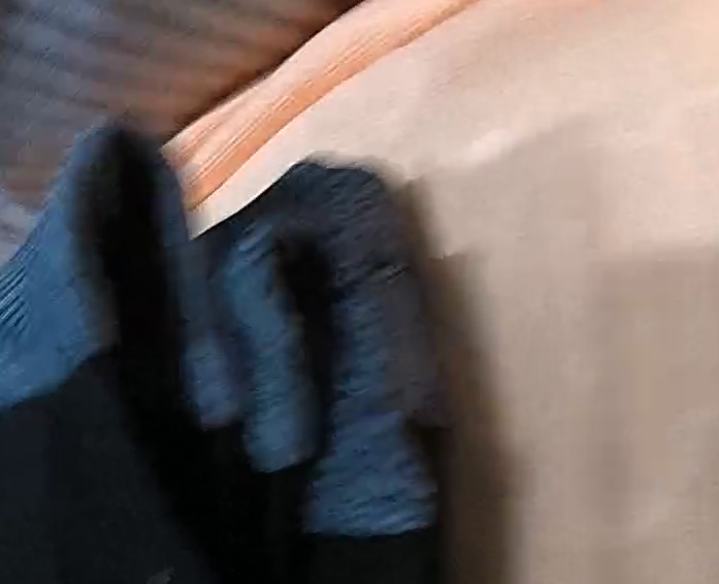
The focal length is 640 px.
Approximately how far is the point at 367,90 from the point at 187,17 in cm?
4.8

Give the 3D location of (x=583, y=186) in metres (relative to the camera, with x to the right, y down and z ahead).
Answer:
(0.040, -0.020, 0.108)

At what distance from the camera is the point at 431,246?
0.430 ft

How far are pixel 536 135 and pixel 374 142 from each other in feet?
0.134

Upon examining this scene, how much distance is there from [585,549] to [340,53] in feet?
0.393

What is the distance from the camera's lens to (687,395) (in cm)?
9.0

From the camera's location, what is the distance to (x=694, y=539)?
0.084 metres

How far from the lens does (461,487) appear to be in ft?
0.378

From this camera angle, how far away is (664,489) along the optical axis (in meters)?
0.090

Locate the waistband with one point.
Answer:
(294,345)

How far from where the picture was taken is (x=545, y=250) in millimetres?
113

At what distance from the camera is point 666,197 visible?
0.097 metres

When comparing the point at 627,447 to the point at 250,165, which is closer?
the point at 627,447

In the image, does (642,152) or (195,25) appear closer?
(642,152)

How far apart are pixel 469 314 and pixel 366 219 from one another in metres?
0.027

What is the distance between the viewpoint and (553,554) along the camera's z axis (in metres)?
0.101

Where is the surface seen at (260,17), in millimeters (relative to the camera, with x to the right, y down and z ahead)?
(-20, -71, 150)

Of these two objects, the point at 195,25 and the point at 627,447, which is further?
the point at 195,25
